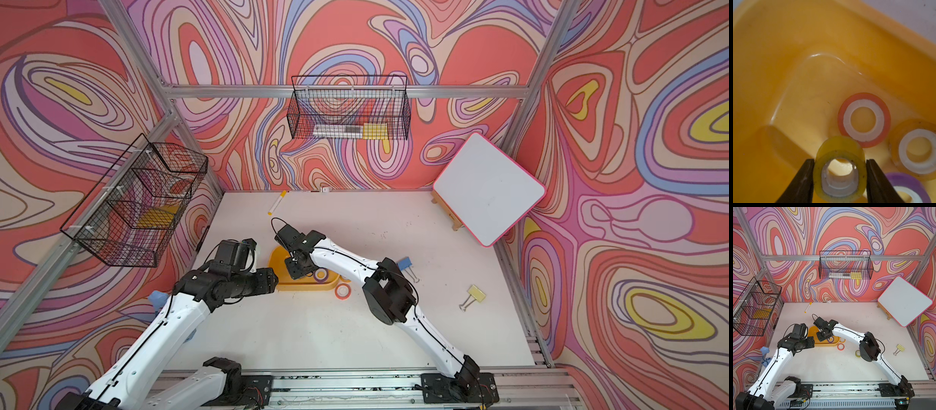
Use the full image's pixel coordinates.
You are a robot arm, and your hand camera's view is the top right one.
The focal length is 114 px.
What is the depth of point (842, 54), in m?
0.116
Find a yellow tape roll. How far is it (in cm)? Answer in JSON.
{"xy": [840, 146], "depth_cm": 8.4}
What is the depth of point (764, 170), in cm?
12.7
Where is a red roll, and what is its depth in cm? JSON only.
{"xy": [863, 104], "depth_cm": 11.7}
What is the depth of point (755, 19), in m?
0.076
